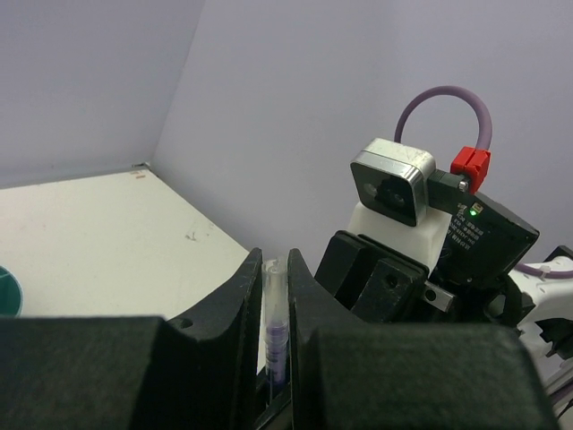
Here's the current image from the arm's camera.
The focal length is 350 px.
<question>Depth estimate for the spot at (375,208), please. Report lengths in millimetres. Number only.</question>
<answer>212</answer>
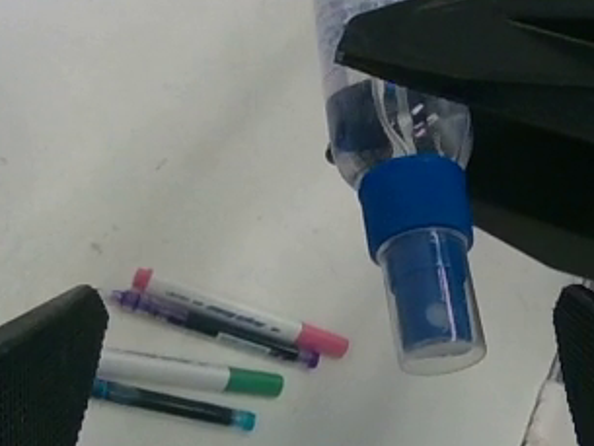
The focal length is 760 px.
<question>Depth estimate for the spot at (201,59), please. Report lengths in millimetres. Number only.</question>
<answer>474</answer>
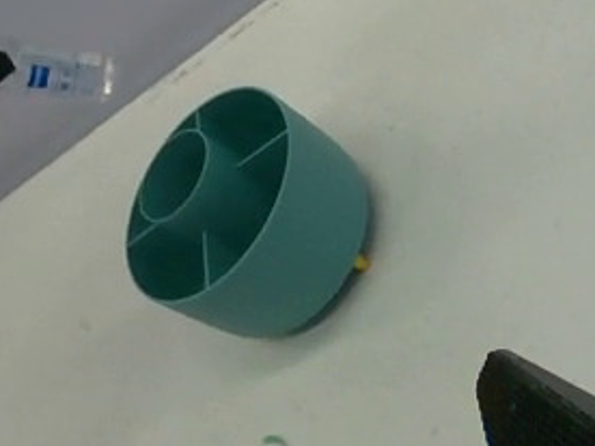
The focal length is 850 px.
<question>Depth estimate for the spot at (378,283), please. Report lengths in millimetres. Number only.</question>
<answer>528</answer>
